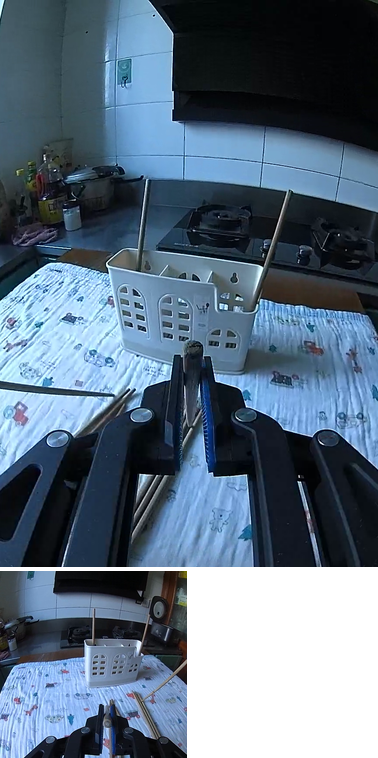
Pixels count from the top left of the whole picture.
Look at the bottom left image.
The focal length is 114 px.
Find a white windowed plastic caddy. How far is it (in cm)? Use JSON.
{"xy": [113, 665], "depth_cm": 34.4}
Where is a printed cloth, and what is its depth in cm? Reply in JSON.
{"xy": [36, 700], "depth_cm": 29.7}
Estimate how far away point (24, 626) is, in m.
0.70
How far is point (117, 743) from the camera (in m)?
0.07
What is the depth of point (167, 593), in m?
0.95
